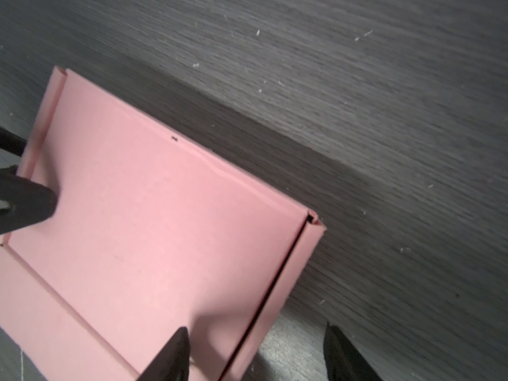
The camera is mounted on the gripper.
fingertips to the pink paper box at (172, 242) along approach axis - 2.2 cm.
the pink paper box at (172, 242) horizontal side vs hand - Left.
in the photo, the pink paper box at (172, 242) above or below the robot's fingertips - Above.
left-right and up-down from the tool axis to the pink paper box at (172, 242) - 3.7 cm to the left, 2.9 cm up.
